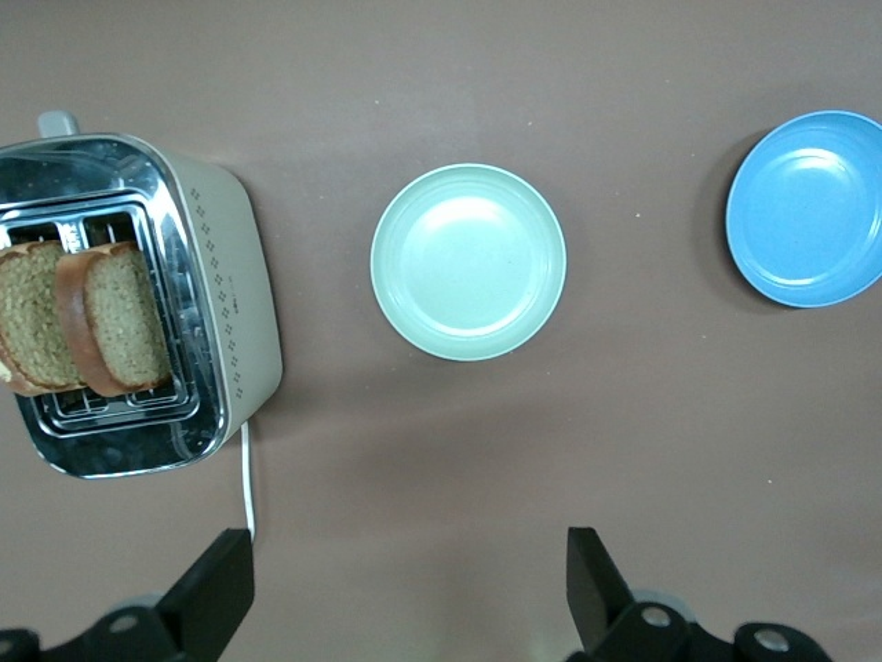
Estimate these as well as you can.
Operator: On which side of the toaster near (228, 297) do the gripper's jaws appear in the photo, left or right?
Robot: right
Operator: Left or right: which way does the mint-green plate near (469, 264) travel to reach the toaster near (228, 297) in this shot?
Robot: left
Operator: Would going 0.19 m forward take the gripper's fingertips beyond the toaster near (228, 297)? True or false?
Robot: false
